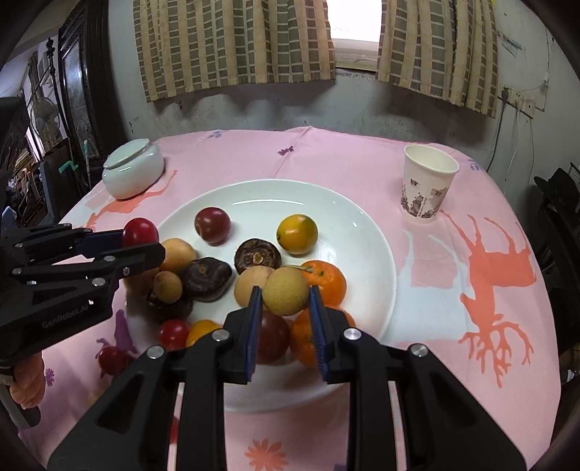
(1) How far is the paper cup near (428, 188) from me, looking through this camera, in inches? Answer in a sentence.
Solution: From the lens, the paper cup near (428, 188) is about 8.3 inches away.
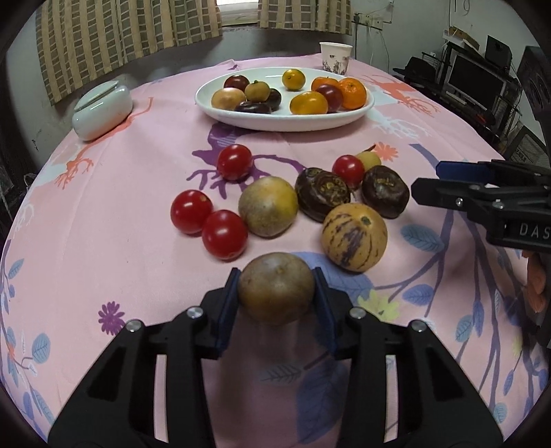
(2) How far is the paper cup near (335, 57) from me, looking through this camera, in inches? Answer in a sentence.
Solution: From the lens, the paper cup near (335, 57) is about 13.3 inches away.
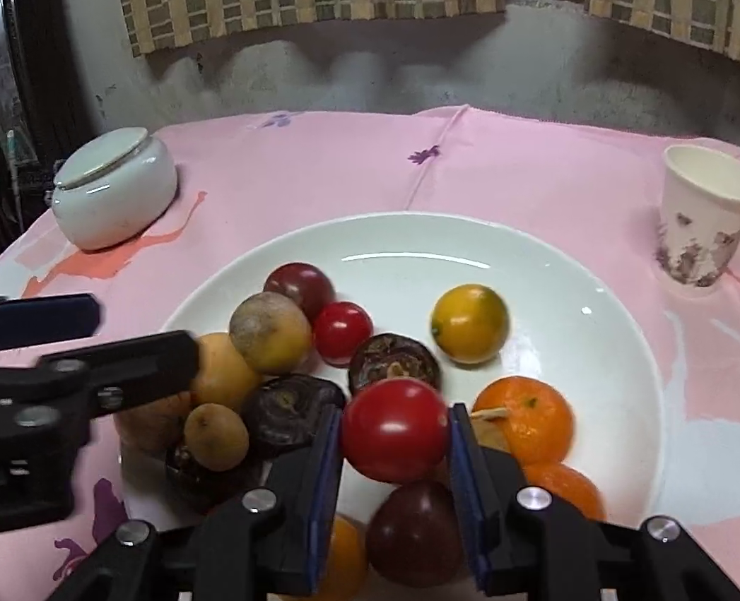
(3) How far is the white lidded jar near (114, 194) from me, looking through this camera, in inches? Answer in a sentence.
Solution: From the lens, the white lidded jar near (114, 194) is about 13.3 inches away.
